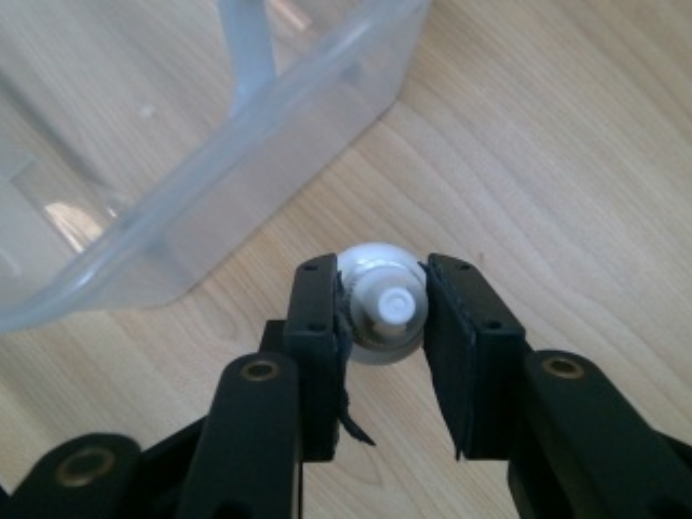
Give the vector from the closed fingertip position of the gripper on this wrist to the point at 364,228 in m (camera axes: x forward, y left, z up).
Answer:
(0.101, 0.000, 0.021)

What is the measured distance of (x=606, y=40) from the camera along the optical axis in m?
0.22

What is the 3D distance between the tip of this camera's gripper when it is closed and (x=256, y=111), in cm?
5.3

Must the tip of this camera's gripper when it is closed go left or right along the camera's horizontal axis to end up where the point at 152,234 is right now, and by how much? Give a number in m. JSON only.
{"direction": "left", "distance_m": 0.055}

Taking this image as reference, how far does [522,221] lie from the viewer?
0.21 metres

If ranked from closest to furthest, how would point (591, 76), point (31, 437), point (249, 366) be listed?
point (249, 366), point (31, 437), point (591, 76)

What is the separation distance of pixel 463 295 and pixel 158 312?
0.530 ft

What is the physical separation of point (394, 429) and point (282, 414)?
0.16 metres

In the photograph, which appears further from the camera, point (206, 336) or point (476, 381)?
point (206, 336)

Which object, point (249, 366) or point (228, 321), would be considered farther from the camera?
point (228, 321)

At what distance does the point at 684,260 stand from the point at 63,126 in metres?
0.29

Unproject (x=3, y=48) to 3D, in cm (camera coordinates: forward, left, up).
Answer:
(21.7, 16.0, 9.9)

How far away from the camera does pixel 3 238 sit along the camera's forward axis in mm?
209

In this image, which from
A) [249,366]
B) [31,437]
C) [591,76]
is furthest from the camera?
[591,76]

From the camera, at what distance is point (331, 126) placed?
215 mm

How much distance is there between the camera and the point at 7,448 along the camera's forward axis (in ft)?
0.66

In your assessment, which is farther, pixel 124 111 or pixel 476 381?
pixel 124 111

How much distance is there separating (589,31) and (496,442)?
223mm

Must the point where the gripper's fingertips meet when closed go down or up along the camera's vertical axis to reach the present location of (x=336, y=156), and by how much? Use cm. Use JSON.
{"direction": "up", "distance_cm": 5.4}

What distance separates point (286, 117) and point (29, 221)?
155 millimetres

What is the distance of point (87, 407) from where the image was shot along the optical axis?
20.3 cm

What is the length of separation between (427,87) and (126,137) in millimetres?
141

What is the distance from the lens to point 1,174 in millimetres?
211

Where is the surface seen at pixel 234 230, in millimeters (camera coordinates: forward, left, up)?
(210, 50, 13)

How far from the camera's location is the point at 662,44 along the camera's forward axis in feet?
0.74

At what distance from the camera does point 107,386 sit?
20.4cm

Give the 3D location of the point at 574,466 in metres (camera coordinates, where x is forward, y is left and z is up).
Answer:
(0.053, -0.026, -0.023)
